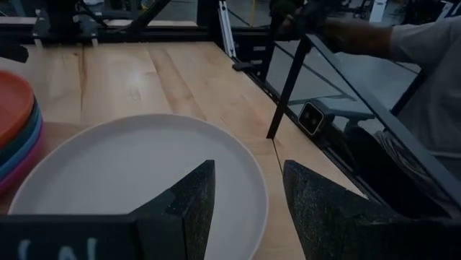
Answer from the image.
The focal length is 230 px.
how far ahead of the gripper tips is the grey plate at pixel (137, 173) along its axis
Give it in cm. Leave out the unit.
13.0
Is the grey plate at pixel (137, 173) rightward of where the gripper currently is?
no
